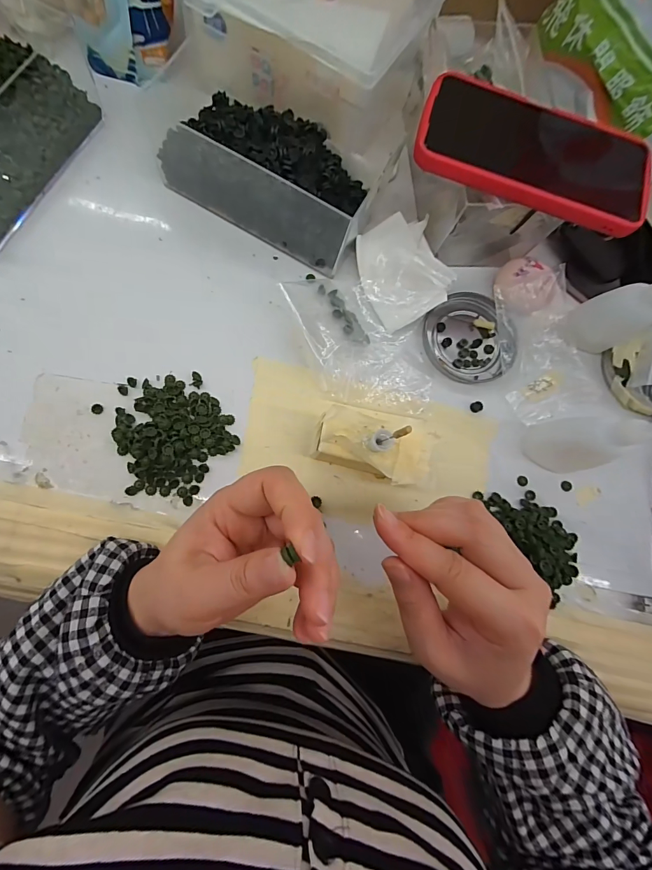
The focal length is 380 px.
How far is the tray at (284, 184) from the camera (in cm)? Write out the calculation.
Endpoints: (178, 123), (364, 228)
Actual size ≈ 17.4 cm
Size in pixels = √((364 - 178)² + (228 - 123)²) = 214 px
Distance = focal length · actual size / size in pixels = 380 · 17.4 / 214 = 30.9 cm
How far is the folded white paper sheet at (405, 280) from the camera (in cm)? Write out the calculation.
Endpoints: (376, 225), (426, 313)
Actual size ≈ 8.4 cm
Size in pixels = √((426 - 376)² + (313 - 225)²) = 101 px
Distance = focal length · actual size / size in pixels = 380 · 8.4 / 101 = 31.6 cm
